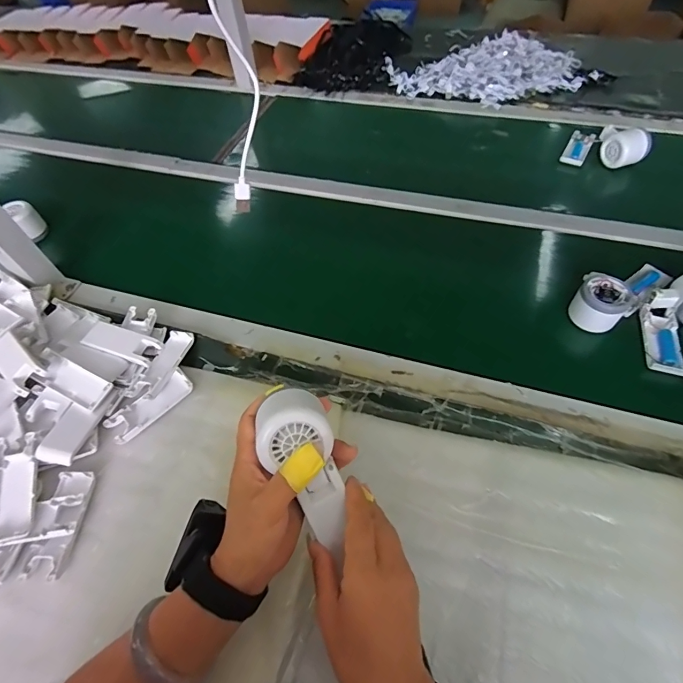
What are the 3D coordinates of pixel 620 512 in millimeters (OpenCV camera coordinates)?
(275, 169, 397)

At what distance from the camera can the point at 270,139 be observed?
0.942 metres

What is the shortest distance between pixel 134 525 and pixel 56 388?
0.195 meters

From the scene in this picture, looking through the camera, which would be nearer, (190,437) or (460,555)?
(460,555)

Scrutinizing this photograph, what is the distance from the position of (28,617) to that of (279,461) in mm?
307

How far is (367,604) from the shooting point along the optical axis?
274 mm

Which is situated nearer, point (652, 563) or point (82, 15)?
point (652, 563)

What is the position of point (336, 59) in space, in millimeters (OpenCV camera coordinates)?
(-13, -702, 1001)

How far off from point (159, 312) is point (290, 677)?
0.453 meters

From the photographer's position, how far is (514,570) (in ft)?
1.251

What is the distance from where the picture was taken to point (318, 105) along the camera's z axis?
36.93 inches

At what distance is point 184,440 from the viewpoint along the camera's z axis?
0.465m

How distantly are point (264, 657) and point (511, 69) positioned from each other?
43.46 inches

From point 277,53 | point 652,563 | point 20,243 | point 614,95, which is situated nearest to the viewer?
point 652,563

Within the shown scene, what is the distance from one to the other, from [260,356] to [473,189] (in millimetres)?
564

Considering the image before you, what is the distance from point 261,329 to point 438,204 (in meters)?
0.378

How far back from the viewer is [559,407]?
0.464m

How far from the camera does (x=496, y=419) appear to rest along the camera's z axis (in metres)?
0.456

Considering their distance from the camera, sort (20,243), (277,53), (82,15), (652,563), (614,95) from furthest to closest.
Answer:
(82,15), (277,53), (614,95), (20,243), (652,563)

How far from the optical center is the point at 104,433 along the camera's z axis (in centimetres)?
47.3

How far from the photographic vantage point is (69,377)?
0.486 meters

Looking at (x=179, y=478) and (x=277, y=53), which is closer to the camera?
(x=179, y=478)

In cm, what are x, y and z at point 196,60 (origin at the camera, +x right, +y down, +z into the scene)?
(-37.2, -72.4, 103.5)
